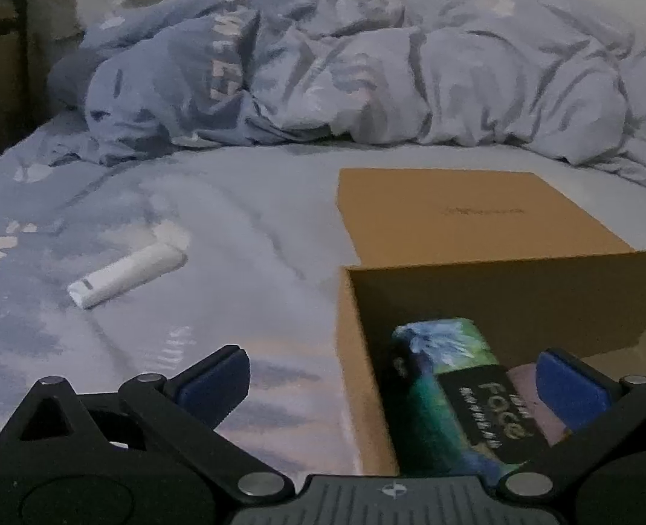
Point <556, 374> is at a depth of 11.5 centimeters.
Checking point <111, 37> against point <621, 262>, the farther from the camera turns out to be point <111, 37>.
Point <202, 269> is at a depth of 44.1 centimeters.
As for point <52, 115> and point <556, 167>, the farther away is point <52, 115>.
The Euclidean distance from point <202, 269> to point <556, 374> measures 37.7 centimeters.
